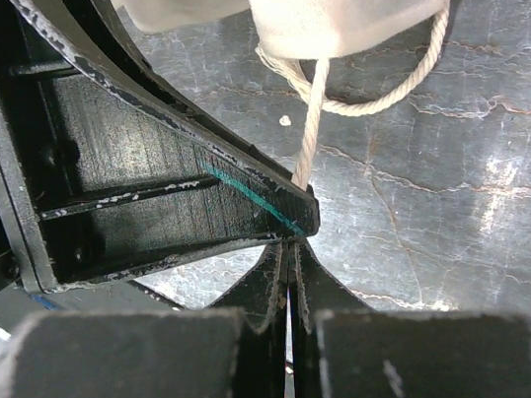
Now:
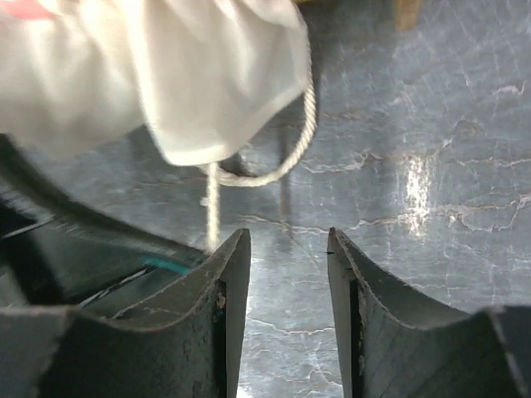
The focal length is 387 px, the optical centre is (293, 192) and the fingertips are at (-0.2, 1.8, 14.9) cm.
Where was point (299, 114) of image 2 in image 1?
[423, 37]
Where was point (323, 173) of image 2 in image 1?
[432, 115]
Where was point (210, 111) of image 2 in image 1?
out of view
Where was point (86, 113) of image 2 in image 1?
out of view
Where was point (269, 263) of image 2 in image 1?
[340, 207]
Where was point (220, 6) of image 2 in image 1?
out of view
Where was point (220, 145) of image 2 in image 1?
[329, 36]
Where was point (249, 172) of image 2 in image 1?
[343, 97]
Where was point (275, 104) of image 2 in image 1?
[401, 19]
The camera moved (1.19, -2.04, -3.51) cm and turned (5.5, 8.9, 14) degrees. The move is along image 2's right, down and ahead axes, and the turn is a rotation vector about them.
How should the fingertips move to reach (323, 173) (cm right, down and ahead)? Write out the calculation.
Same point in image 1: (432, 115)
Lens distortion: small
Corrected for the turn = (432, 115) rotated by (-5.5, -8.9, -14) degrees = (349, 133)
Shift in y = 133 - 173 = -40 px
Pixels from centre = 133 - 192 = -59 px
Depth = (focal length × move down - pixels from centre × move ahead) / shift = (387 × (-2.04) - (-59) × (-3.51)) / (-40) = (-789.48 - 207.09) / (-40) = -996.57 / (-40) = 24.9 cm
Right of the camera = (x - centre x) × depth / focal length = (323 - 293) × 24.9 / 387 = 1.9 cm
Down from the camera = (y - centre y) × depth / focal length = (173 - 192) × 24.9 / 387 = -1.2 cm
From the fingertips = (right, down, depth) - fingertips = (1.9, -1.2, 24.9) - (-0.2, 1.8, 14.9) = (2.1, -3.0, 10.0) cm
Would the fingertips close on that exact spot? no
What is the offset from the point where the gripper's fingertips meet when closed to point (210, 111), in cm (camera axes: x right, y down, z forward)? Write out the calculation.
Same point in image 1: out of view, so can't triangulate
Depth by eye ≈ 17.4 cm
Right of the camera = (x - centre x) × depth / focal length = (210 - 293) × 17.4 / 387 = -3.7 cm
Down from the camera = (y - centre y) × depth / focal length = (111 - 192) × 17.4 / 387 = -3.6 cm
From the fingertips = (right, down, depth) - fingertips = (-3.7, -3.6, 17.4) - (-0.2, 1.8, 14.9) = (-3.5, -5.4, 2.5) cm
Would the fingertips close on that exact spot? no
